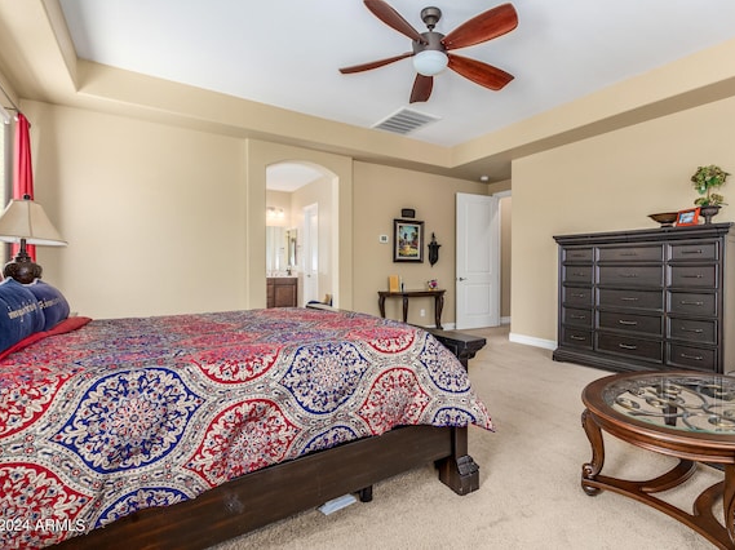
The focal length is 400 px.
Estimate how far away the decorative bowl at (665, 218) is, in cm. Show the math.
Opposite edges: (648, 217), (678, 215)
Physical span ≈ 27.4 cm
Span in pixels = √((678 - 648)² + (217 - 215)²) = 30 px
Depth = focal length · physical span / span in pixels = 400 · 27.4 / 30 = 365.3 cm
